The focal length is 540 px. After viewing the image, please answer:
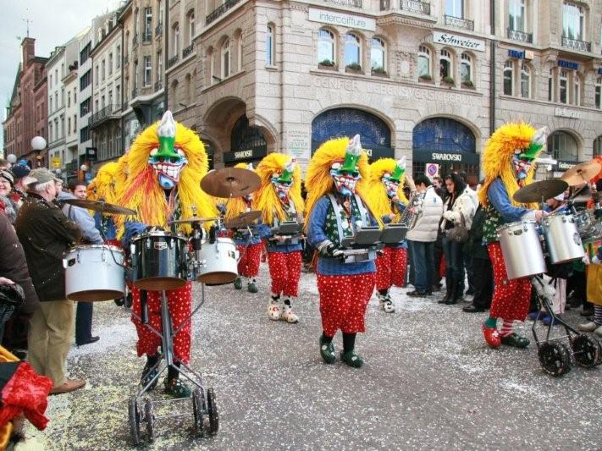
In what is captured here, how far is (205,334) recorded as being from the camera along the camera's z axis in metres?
6.13

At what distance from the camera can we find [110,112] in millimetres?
37995

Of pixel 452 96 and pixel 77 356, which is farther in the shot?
pixel 452 96

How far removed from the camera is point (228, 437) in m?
3.45

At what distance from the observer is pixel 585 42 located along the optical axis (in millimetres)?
24677

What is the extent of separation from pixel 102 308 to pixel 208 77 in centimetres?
1659

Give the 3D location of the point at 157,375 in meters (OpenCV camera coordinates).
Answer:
(-0.94, 0.98, 3.52)

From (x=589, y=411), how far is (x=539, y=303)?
127 cm

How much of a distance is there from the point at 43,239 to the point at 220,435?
2120 mm

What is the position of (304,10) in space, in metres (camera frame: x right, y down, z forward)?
(0.12, -7.51, 18.70)

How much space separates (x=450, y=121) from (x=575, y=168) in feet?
58.0

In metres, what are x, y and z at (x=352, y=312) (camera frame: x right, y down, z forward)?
(0.46, 0.78, 4.80)

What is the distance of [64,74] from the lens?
54361 mm

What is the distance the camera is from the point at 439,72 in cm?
2125

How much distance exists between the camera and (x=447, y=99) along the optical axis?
21.5 metres

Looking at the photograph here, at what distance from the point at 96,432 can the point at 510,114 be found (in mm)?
22627

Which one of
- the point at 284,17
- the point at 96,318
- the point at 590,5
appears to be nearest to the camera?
the point at 96,318

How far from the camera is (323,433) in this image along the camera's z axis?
11.4 feet

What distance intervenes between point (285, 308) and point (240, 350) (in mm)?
1470

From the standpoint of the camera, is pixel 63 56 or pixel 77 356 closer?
pixel 77 356

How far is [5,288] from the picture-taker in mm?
2998

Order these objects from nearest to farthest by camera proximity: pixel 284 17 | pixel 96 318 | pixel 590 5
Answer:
pixel 96 318 → pixel 284 17 → pixel 590 5

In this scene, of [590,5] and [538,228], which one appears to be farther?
[590,5]
